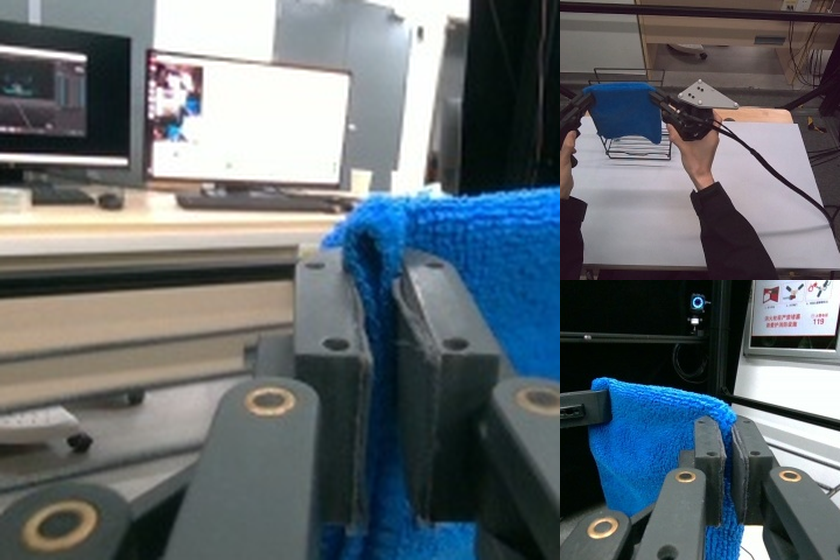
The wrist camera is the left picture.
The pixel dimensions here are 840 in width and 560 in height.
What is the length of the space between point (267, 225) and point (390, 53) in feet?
12.949

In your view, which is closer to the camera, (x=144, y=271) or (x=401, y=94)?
(x=144, y=271)

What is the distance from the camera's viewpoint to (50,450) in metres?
1.827

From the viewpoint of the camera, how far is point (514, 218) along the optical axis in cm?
11.3

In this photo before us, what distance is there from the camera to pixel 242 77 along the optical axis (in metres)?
1.799

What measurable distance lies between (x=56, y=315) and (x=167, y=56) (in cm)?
77.4

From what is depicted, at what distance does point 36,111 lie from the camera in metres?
1.634

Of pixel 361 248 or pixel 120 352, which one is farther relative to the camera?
pixel 120 352

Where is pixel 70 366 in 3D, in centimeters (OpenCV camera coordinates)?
(-47.3, 19.7, 145.3)

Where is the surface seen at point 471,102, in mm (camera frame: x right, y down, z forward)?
(441, -408, 1422)

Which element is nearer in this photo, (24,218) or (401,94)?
(24,218)

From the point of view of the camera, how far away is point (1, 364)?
134.8 centimetres

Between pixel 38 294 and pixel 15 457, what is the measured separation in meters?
0.945

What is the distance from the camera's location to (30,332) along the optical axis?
1.389m

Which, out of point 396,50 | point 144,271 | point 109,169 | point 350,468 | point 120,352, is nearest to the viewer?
point 350,468

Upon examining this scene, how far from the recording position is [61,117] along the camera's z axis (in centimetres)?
166.8

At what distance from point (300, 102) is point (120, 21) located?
586 mm

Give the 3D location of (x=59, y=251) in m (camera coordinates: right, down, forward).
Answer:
(-0.456, -0.061, 1.322)

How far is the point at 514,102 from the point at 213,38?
318.0 centimetres

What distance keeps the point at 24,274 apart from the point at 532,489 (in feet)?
3.469

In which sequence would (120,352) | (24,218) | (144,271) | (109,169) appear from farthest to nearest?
(109,169)
(120,352)
(24,218)
(144,271)

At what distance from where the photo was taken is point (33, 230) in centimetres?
130.2

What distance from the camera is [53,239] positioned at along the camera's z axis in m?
1.305
